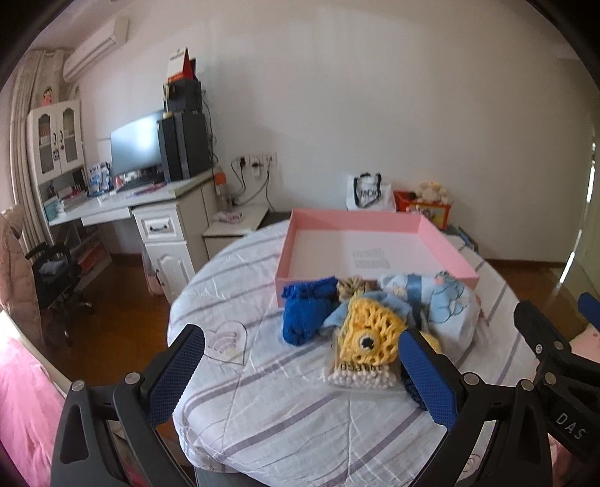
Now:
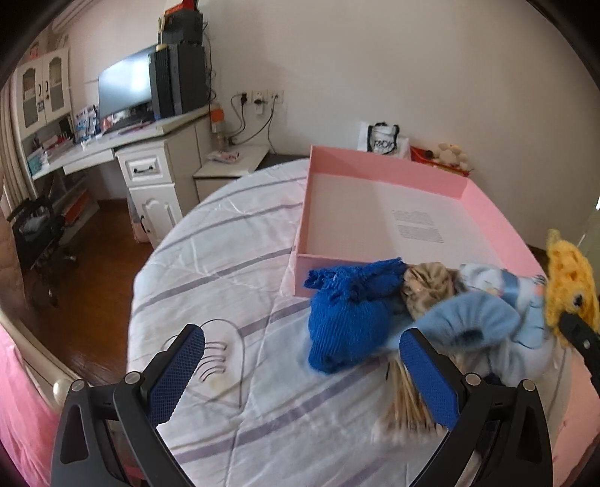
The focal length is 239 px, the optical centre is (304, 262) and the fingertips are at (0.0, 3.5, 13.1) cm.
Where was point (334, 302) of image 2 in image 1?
[293, 299]
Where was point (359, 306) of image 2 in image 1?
[306, 300]
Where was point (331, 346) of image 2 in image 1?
[292, 322]
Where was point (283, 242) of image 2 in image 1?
[272, 278]
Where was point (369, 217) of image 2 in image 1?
[332, 257]
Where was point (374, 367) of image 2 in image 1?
[324, 342]
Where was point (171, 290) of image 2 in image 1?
[200, 307]
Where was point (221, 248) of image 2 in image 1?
[232, 283]
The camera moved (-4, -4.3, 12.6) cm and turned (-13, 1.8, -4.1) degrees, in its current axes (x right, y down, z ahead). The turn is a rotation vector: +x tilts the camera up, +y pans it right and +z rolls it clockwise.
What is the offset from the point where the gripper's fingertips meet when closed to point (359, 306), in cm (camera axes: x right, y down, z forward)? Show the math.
Same point in image 1: (306, 300)
Lens distortion: small
With the camera's turn undone = (306, 300) rotated by (13, -1.8, 4.1) degrees = (298, 245)
Parallax in x = 298 − 359 = -61 px
Pixels from centre = 298 − 304 = -6 px
Depth = (focal length × move right − pixels from centre × move ahead) / parallax = (239 × (-4) − (-6) × 12.6) / (-61) = (-956 − (-75.6)) / (-61) = -880.4 / (-61) = 14.4 cm
Right of the camera = (x − centre x) × depth / focal length = (359 − 304) × 14.4 / 239 = 3.3 cm
Down from the camera = (y − centre y) × depth / focal length = (306 − 262) × 14.4 / 239 = 2.7 cm
Offset = (right, down, depth) − fingertips = (3.3, 2.7, 14.4) − (0.0, 3.5, 13.1) = (3.3, -0.8, 1.3) cm
Would the fingertips close on that exact spot? maybe
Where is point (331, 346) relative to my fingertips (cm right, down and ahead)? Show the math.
Same point in image 1: (292, 322)
Lens distortion: small
With the camera's turn undone = (292, 322) rotated by (13, -1.8, 4.1) degrees = (283, 265)
Parallax in y = 265 − 346 = -81 px
Pixels from centre = 265 − 262 = 3 px
Depth = (focal length × move down − pixels from centre × move ahead) / parallax = (239 × (-4.3) − 3 × 12.6) / (-81) = (-1027.7 − 37.8) / (-81) = -1065.5 / (-81) = 13.2 cm
Right of the camera ≈ 1.6 cm
Down from the camera ≈ 4.9 cm
Offset = (right, down, depth) − fingertips = (1.6, 4.9, 13.2) − (0.0, 3.5, 13.1) = (1.6, 1.4, 0.1) cm
Would the fingertips close on that exact spot? maybe
